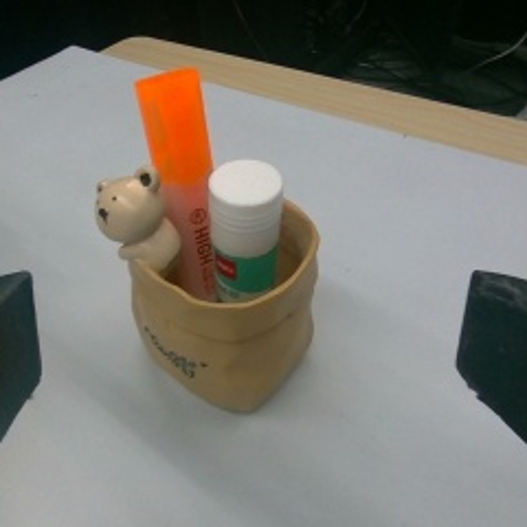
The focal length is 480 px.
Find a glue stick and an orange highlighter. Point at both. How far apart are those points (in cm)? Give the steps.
Glue stick: at (244, 183), depth: about 16.2 cm
Orange highlighter: at (170, 97), depth: about 17.3 cm
Gap in the image plane: about 4.2 cm
Depth gap = 17.3 - 16.2 = 1.1 cm
Straight-line distance = sqrt(gap in the image plane^2 + depth gap^2) = sqrt(4.2^2 + 1.1^2) = 4.3 cm
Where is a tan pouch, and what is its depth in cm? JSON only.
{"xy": [229, 345], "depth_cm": 17.6}
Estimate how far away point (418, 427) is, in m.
0.20
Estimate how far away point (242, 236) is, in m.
0.17
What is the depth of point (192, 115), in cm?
17.8
